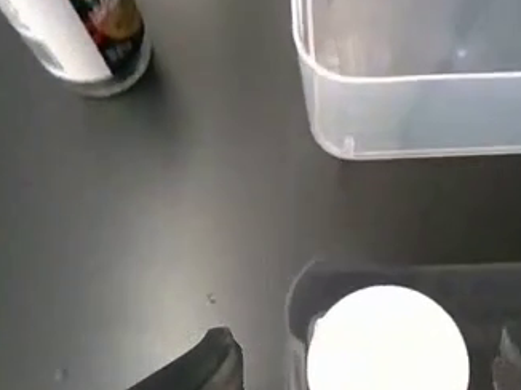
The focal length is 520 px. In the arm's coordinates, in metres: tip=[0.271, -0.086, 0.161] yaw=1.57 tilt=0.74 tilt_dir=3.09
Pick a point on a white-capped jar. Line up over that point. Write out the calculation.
White-capped jar: pixel (387, 366)
Spot straight below the gripper: (352, 384)
Gap right in the picture ≈ 0.010 m
Gap up in the picture ≈ 0.004 m
Picture right, in the arm's axes = (cos(yaw), sin(yaw)) = (cos(1.57), sin(1.57)) = (0.001, 1.000)
Picture up, in the arm's axes = (-sin(yaw), cos(yaw)) = (-1.000, 0.001)
Move = gap right × picture right + gap up × picture up = 0.010 × (0.001, 1.000) + 0.004 × (-1.000, 0.001) = (-0.004, 0.010) m
Target = tip + move = (0.271, -0.086) + (-0.004, 0.010) = (0.267, -0.076) m
Distance to move = √((-0.004)² + 0.010²) = 0.011 m
Already lined up (within 0.02 m)? 0.011 < 0.02, so yes
